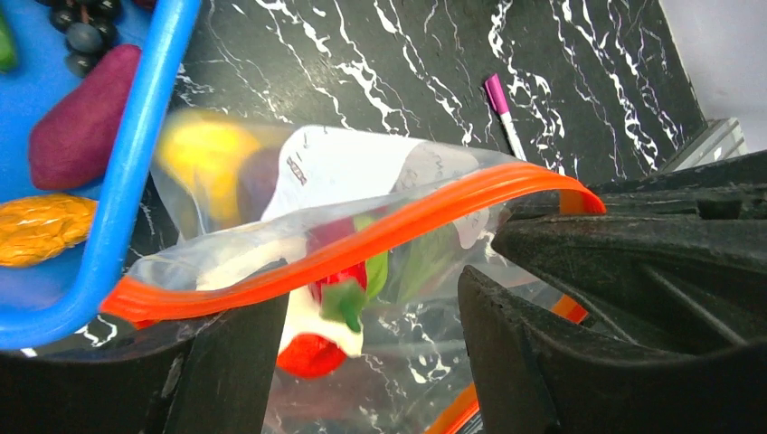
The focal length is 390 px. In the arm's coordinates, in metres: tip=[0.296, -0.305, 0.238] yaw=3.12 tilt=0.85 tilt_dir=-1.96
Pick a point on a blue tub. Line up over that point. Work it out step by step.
Blue tub: at (54, 293)
Going straight down, the gripper lands at: (283, 220)
Error right in the image ≈ -0.142 m
Error up in the image ≈ -0.028 m
Image right, in the arm's axes = (cos(yaw), sin(yaw)) = (cos(3.12), sin(3.12)) = (-1.000, 0.022)
Image up, in the arm's axes = (-sin(yaw), cos(yaw)) = (-0.022, -1.000)
Move = error right · image right + error up · image up = -0.142 · (-1.000, 0.022) + (-0.028) · (-0.022, -1.000) = (0.143, 0.025) m
New position = tip + move = (0.296, -0.305) + (0.143, 0.025) = (0.439, -0.280) m
Length of the move = √(0.143² + 0.025²) = 0.145 m
Lined up before moving (within 0.02 m)? 0.145 ≥ 0.02, so no
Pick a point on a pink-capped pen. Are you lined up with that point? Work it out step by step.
Pink-capped pen: at (494, 88)
Going straight down, the gripper lands at: (283, 220)
Error right in the image ≈ 0.217 m
Error up in the image ≈ 0.134 m
Image right, in the arm's axes = (cos(yaw), sin(yaw)) = (cos(3.12), sin(3.12)) = (-1.000, 0.022)
Image up, in the arm's axes = (-sin(yaw), cos(yaw)) = (-0.022, -1.000)
Move = error right · image right + error up · image up = 0.217 · (-1.000, 0.022) + 0.134 · (-0.022, -1.000) = (-0.220, -0.129) m
New position = tip + move = (0.296, -0.305) + (-0.220, -0.129) = (0.076, -0.434) m
Length of the move = √((-0.220)² + (-0.129)²) = 0.255 m
Lined up (within 0.02 m)? 0.255 ≥ 0.02, so no
